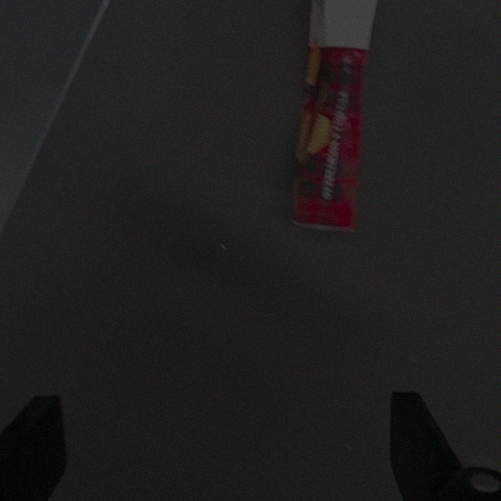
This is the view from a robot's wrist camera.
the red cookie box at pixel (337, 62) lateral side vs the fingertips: right
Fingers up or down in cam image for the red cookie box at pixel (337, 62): up
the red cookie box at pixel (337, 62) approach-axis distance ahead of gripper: 0.208 meters
